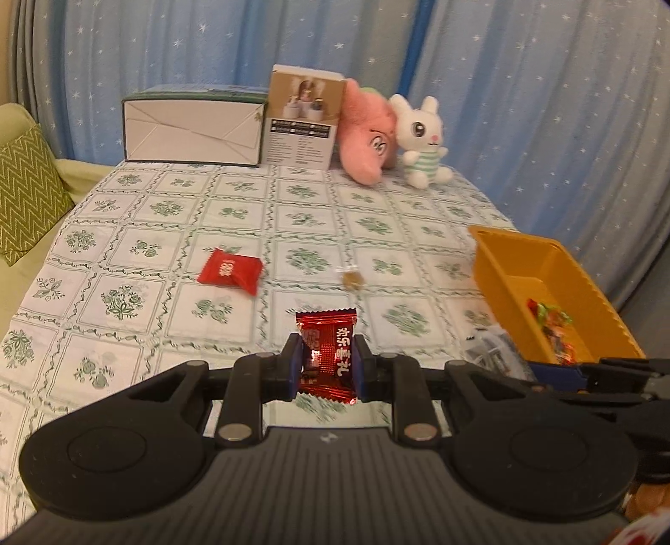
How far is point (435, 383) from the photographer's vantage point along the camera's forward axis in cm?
9.4

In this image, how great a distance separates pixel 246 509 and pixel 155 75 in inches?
41.84

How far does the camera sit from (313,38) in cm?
66.3

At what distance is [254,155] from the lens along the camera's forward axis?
0.532m

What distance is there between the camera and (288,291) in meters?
0.336

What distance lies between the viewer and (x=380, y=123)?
56.4 cm

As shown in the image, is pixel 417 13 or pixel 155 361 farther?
pixel 417 13

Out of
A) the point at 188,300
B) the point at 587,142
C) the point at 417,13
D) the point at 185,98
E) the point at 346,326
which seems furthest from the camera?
the point at 587,142

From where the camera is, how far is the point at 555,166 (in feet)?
2.521

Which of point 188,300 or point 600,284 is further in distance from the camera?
point 600,284

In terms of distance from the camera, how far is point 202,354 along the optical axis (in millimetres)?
254

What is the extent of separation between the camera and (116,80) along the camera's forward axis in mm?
723

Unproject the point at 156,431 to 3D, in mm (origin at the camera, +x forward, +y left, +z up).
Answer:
(55, 39, -35)

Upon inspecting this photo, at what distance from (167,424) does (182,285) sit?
27.8 centimetres

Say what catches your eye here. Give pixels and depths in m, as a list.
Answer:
- red packet (230, 271): 0.307 m
- tray (548, 267): 0.442 m
- plush (368, 136): 0.565 m
- flat box (192, 131): 0.481 m
- bunny (423, 142): 0.556 m
- dark red candy (327, 350): 0.151 m

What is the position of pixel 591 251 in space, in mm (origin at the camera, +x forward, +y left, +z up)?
(920, -988, 72)

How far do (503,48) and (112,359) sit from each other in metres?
1.025

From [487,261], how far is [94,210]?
546mm
